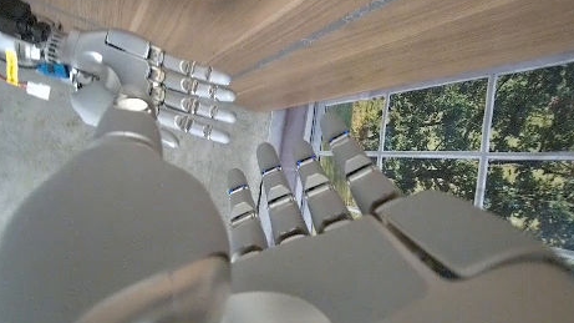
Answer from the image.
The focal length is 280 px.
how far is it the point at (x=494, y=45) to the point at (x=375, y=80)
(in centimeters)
Around 22.2cm

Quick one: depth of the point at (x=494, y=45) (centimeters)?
Around 45.8cm

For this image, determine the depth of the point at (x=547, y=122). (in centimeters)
Around 46.2cm

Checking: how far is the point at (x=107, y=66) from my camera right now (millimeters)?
Around 318mm

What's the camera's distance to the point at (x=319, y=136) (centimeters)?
Around 85.0cm

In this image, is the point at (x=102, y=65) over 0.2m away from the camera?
Yes

